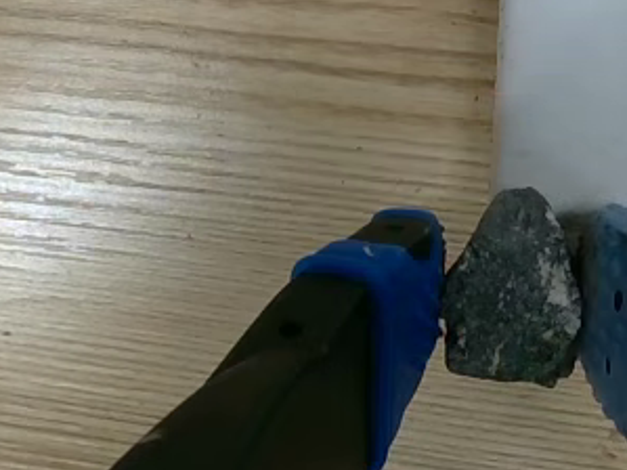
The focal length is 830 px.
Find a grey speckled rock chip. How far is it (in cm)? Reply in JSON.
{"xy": [510, 290], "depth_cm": 12.6}
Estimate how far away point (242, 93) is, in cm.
12.8
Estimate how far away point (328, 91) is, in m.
0.126
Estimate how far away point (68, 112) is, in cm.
13.5
